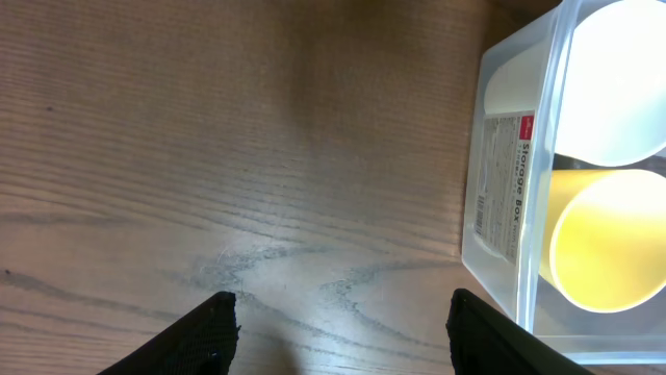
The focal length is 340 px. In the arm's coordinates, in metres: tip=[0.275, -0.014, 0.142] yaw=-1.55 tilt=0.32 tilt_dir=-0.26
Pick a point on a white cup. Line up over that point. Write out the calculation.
White cup: at (611, 128)
Where the gripper would land: (315, 202)
Error right in the picture ≈ 0.149 m
Error up in the picture ≈ 0.054 m
Picture right, in the arm's axes = (cos(yaw), sin(yaw)) = (cos(-1.55), sin(-1.55)) = (0.021, -1.000)
Picture up, in the arm's axes = (-sin(yaw), cos(yaw)) = (1.000, 0.021)
Move = error right · picture right + error up · picture up = 0.149 · (0.021, -1.000) + 0.054 · (1.000, 0.021) = (0.057, -0.148) m
New position = tip + move = (0.275, -0.014) + (0.057, -0.148) = (0.332, -0.162) m
Distance to move = √(0.057² + (-0.148)²) = 0.159 m
Lined up before moving (within 0.02 m)? 0.159 ≥ 0.02, so no
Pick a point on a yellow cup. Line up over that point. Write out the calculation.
Yellow cup: at (605, 235)
Where the gripper would land: (315, 202)
Error right in the picture ≈ 0.173 m
Error up in the picture ≈ -0.010 m
Picture right, in the arm's axes = (cos(yaw), sin(yaw)) = (cos(-1.55), sin(-1.55)) = (0.021, -1.000)
Picture up, in the arm's axes = (-sin(yaw), cos(yaw)) = (1.000, 0.021)
Move = error right · picture right + error up · picture up = 0.173 · (0.021, -1.000) + (-0.010) · (1.000, 0.021) = (-0.006, -0.173) m
New position = tip + move = (0.275, -0.014) + (-0.006, -0.173) = (0.269, -0.187) m
Distance to move = √((-0.006)² + (-0.173)²) = 0.173 m
Lined up before moving (within 0.02 m)? 0.173 ≥ 0.02, so no
